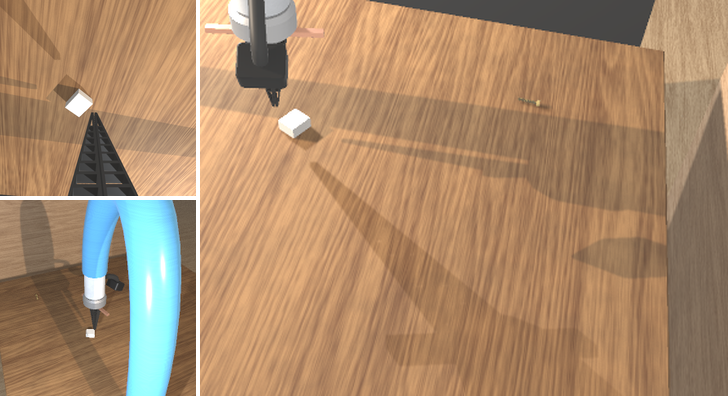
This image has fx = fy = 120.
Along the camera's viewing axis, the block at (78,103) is 15.1 cm out.
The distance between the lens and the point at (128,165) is 24.0 cm.
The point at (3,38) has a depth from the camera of 12.2 cm.
